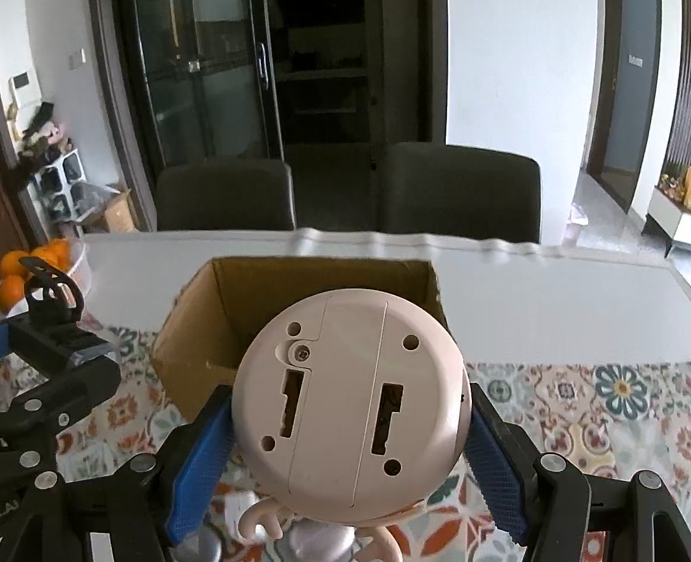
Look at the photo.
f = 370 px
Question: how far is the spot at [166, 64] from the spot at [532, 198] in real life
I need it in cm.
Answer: Around 165.7 centimeters

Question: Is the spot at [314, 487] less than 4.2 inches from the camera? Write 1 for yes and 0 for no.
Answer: 1

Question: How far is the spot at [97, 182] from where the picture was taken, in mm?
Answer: Around 1676 millimeters

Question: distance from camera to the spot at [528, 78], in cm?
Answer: Around 112.2 centimeters

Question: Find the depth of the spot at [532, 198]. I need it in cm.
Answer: Around 74.6 centimeters

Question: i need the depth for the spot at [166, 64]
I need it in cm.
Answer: Around 137.1 centimeters

